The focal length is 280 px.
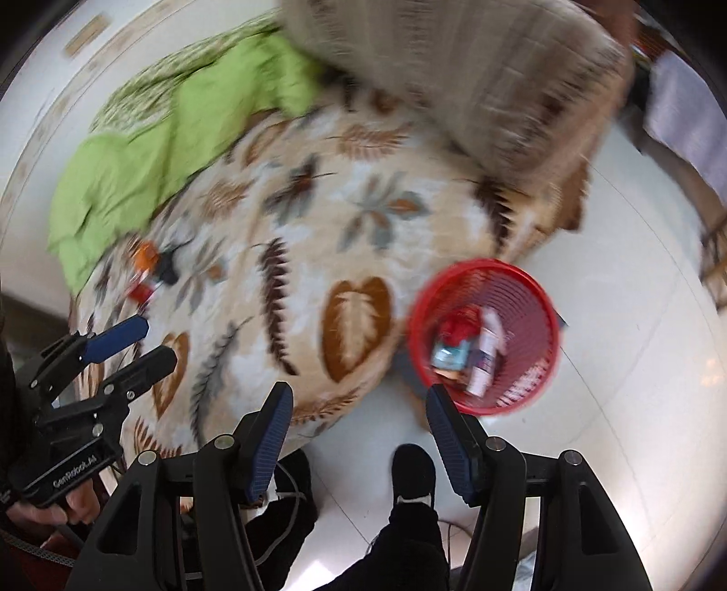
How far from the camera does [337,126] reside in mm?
526

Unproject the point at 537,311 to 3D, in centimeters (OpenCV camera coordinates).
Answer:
(25.8, -0.3, 34.4)

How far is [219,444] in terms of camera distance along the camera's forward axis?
7.6cm

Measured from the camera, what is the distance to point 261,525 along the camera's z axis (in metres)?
0.458

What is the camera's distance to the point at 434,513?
53.1 cm

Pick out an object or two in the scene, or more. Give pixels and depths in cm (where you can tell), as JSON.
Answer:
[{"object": "red bag", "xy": [459, 328], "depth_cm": 43.6}, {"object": "blue packet", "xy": [448, 357], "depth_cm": 45.6}, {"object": "white bottle", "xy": [489, 353], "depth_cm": 41.7}, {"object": "red mesh basket", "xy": [534, 325]}]

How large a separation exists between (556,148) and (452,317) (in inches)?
12.25

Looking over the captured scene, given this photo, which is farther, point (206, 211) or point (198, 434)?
point (206, 211)

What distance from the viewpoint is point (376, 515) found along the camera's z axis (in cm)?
64.8

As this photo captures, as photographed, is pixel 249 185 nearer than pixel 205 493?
No

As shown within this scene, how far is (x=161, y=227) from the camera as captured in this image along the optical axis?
0.580 m

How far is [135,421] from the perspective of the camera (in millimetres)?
421

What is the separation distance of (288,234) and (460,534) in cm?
87.8

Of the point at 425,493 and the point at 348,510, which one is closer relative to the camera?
the point at 425,493

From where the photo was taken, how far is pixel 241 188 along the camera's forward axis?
53.7 centimetres

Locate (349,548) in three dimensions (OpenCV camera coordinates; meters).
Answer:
(-0.028, 0.716, 0.628)

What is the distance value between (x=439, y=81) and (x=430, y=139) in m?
0.147

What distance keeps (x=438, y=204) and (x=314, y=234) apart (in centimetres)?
20.6
